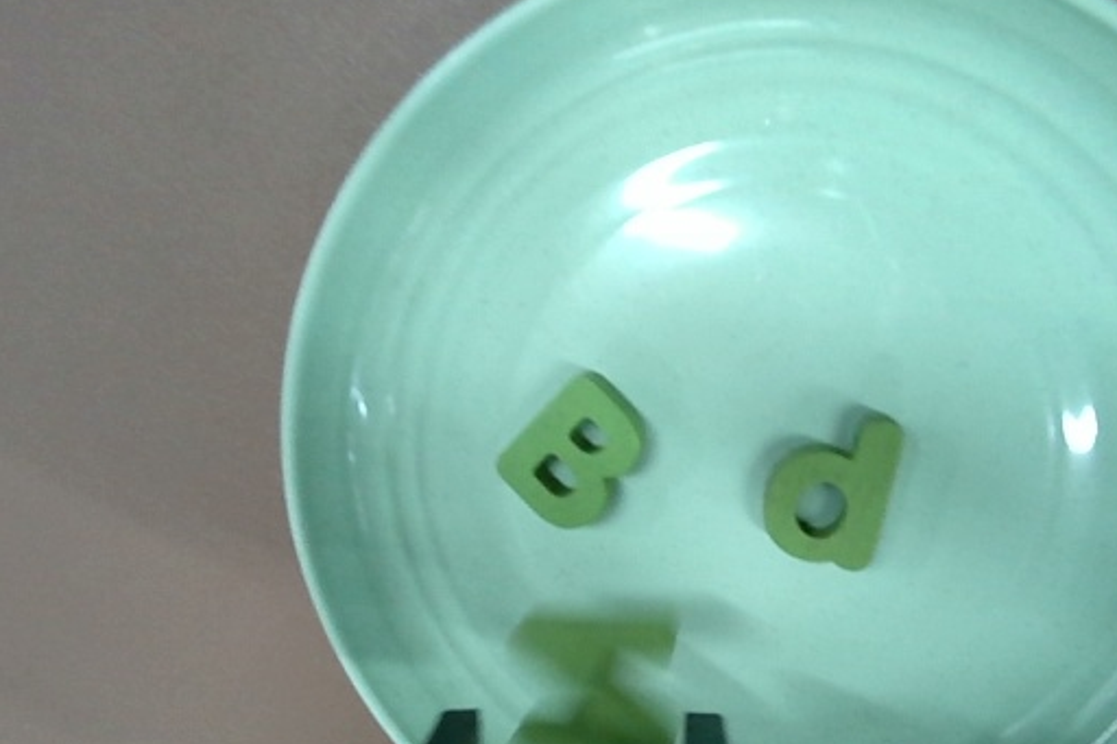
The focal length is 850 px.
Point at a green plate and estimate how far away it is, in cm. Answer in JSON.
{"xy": [834, 193], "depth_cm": 16.6}
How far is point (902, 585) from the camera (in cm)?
18.2
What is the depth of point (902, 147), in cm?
16.0
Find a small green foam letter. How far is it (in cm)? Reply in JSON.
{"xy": [583, 444], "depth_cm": 18.4}
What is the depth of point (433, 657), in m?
0.200
